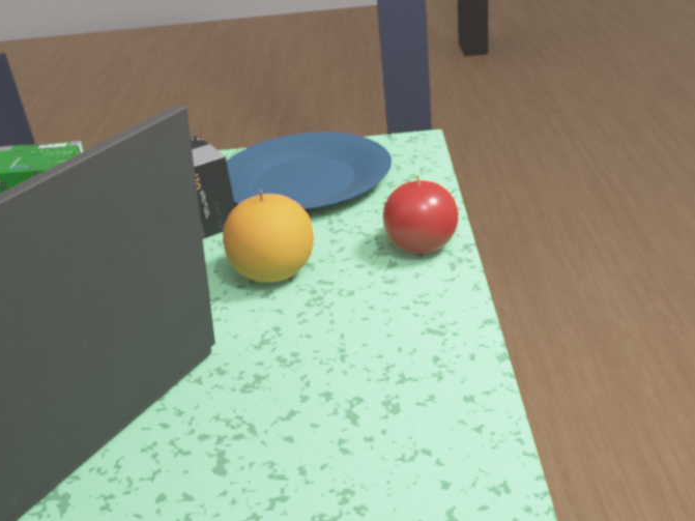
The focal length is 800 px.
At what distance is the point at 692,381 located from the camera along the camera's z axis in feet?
6.07

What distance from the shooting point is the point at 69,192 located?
1.492 ft

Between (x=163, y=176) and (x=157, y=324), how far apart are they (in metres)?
0.11

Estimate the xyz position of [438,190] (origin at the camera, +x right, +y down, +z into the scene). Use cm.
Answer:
(8.1, -6.2, 70.3)

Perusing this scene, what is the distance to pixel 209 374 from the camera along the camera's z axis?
24.13 inches

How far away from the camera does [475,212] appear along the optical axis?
263.7 cm

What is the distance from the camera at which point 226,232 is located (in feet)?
2.26

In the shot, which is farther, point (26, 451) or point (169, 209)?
point (169, 209)

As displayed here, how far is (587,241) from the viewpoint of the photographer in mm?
2415

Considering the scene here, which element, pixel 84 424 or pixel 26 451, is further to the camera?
pixel 84 424

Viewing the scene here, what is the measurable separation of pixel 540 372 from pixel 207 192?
1.35 metres

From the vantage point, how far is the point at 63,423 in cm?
51.3

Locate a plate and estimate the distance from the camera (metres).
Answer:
[309,168], 0.902 metres

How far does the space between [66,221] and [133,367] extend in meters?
0.14

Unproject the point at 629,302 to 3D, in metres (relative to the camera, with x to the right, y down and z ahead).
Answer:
(0.762, 0.115, 2.133)

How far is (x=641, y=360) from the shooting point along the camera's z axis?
1.93 meters

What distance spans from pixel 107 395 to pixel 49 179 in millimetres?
168
